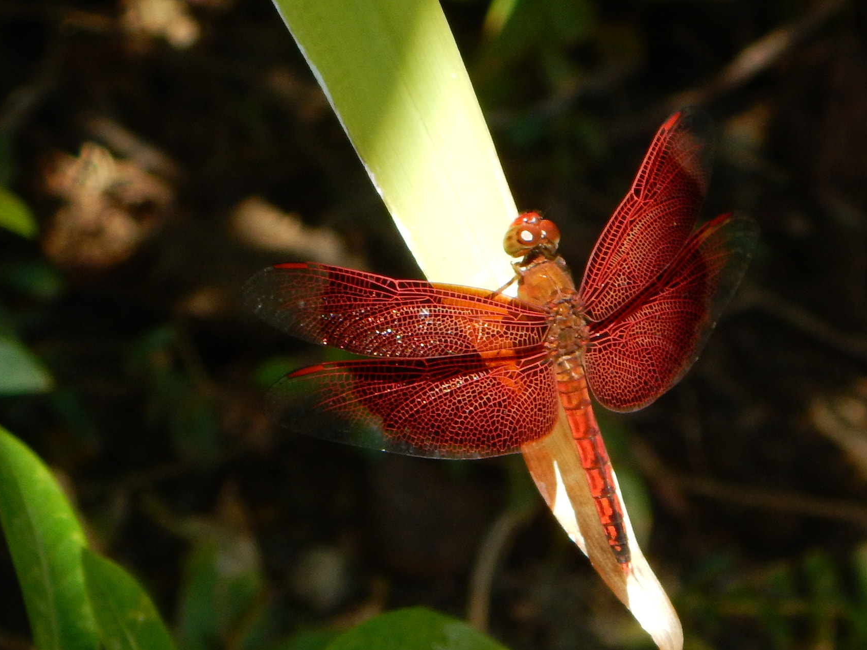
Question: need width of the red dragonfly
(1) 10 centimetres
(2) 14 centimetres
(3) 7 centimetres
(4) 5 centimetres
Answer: 4

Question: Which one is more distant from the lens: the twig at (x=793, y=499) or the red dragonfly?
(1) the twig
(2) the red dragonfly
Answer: 1

